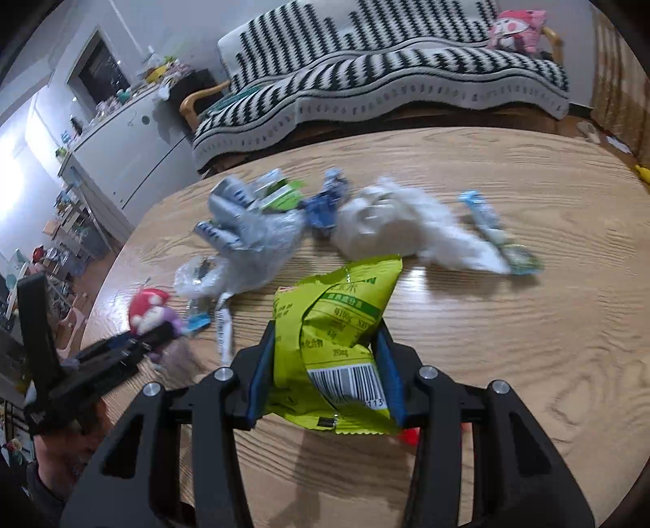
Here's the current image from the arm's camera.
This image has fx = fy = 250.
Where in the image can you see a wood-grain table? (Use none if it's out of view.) x=528, y=325
